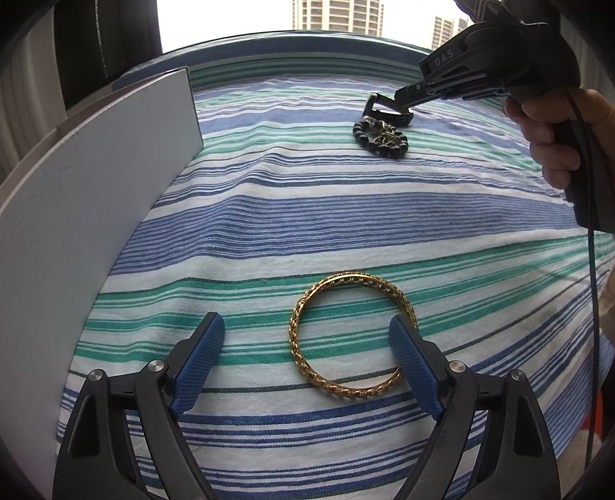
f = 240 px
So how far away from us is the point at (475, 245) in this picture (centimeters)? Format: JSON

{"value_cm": 15.1}

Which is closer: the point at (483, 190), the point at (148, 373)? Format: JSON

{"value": "point at (148, 373)"}

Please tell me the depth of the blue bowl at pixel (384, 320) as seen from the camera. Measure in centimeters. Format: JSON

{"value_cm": null}

